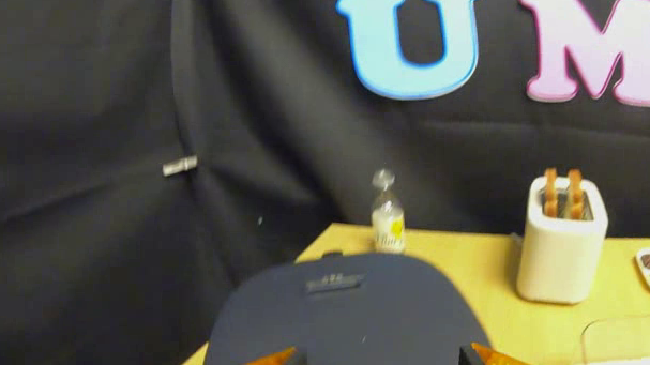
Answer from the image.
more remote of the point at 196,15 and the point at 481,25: The point at 196,15.
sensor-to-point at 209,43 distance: 86.5 centimeters.
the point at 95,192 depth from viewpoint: 68.9 centimeters.
